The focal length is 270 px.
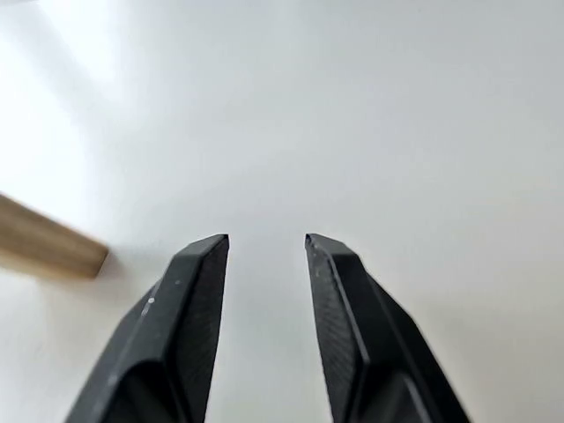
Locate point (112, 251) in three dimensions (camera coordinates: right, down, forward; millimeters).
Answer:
(-90, 14, 148)

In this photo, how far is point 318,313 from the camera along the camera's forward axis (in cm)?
7.6

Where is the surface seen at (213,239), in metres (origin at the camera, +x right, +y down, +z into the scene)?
(-0.019, 0.004, 0.082)

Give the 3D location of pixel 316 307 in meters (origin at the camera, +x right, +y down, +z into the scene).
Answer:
(0.011, 0.023, 0.076)

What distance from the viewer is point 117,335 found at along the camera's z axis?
61mm

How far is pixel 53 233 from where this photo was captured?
5.18 inches

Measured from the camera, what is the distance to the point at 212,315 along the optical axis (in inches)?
2.88

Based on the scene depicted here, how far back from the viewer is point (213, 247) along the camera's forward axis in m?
0.078

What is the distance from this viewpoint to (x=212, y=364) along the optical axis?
0.234 feet

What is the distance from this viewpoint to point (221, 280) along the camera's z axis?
77 millimetres

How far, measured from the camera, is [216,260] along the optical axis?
0.259 ft

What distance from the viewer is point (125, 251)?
0.147 m
